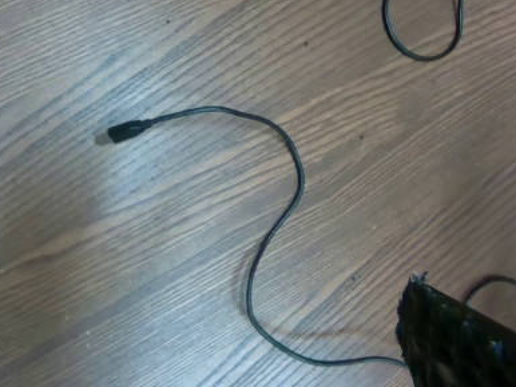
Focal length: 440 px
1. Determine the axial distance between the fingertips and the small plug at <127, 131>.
28.0 cm forward.
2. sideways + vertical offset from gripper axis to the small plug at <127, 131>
The gripper should go 6.0 cm left and 8.4 cm down.
